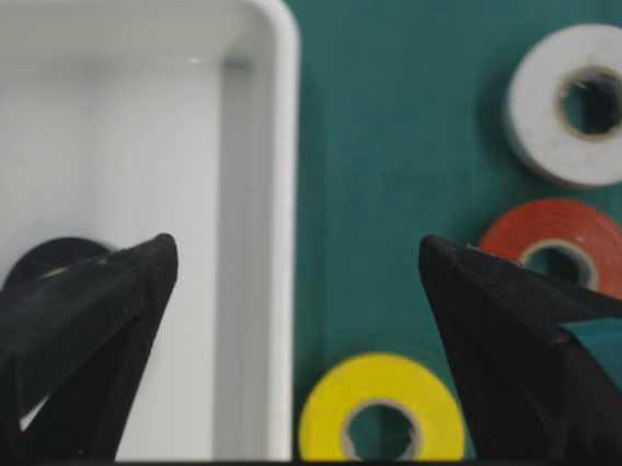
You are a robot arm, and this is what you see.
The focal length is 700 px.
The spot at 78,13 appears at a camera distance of 332 millimeters.
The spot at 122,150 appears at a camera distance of 358 millimeters.
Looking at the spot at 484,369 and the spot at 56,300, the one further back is the spot at 484,369.
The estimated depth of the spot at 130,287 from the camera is 132 millimeters.
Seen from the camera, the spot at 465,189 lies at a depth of 349 millimeters.
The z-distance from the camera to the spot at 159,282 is 153 millimeters.
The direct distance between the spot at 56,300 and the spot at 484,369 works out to 80 millimeters.
